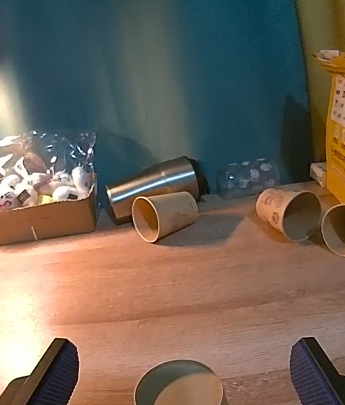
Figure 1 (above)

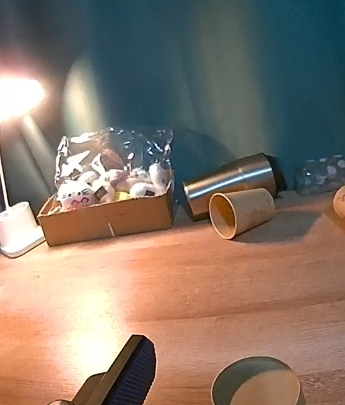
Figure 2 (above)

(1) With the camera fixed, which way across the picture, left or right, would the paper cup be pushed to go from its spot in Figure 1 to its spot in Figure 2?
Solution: Right.
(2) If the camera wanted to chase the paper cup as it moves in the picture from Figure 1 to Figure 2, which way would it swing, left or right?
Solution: Right.
